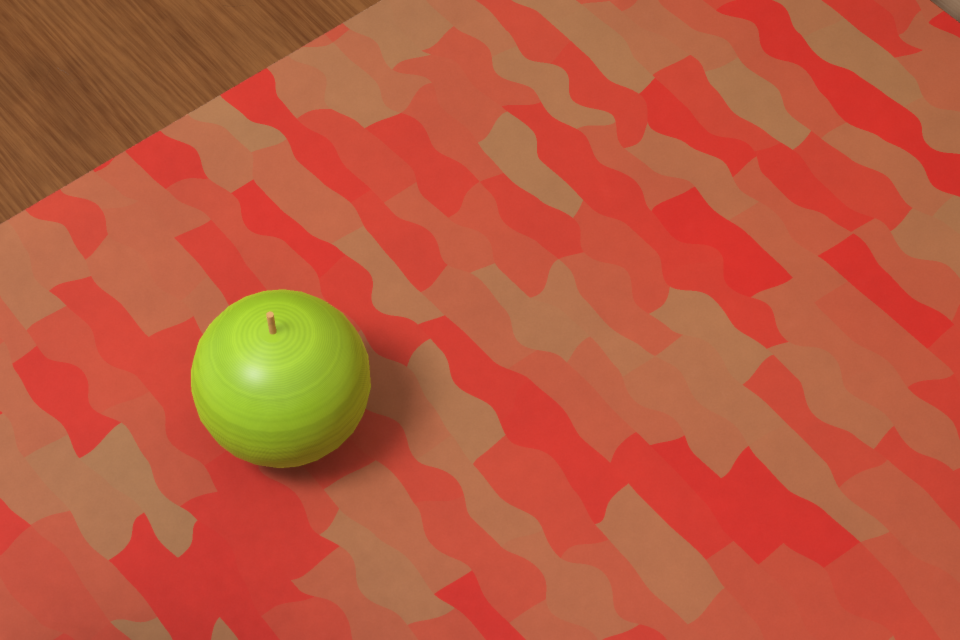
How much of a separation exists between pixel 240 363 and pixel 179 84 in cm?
130.9

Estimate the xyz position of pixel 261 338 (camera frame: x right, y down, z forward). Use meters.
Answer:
(-0.075, 0.006, 0.702)

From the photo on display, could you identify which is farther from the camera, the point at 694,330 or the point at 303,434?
the point at 694,330

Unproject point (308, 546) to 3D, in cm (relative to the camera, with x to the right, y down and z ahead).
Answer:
(-6.0, 8.0, 72.1)

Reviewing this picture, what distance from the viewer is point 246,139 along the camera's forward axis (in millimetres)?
829

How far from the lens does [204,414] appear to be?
713 mm

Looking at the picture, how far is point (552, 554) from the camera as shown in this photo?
718mm

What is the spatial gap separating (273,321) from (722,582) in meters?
0.179

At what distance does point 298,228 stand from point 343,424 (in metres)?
0.118

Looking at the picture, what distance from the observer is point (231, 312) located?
715 mm

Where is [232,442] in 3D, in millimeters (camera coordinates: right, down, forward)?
(-86, 42, 710)

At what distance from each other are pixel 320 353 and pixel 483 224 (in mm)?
124

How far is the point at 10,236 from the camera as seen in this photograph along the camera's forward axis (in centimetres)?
80.3

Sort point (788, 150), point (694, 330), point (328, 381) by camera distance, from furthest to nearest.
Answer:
point (788, 150) → point (694, 330) → point (328, 381)

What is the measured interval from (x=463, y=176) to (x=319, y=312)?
0.414 ft

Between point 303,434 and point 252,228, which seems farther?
point 252,228

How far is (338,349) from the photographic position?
0.708m

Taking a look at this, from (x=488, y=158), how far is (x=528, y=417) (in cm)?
12.4

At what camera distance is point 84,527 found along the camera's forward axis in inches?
28.64

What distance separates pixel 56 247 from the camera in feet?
2.623

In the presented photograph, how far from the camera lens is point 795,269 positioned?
78.7 cm

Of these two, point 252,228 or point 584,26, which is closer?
point 252,228

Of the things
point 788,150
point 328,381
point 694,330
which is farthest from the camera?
point 788,150
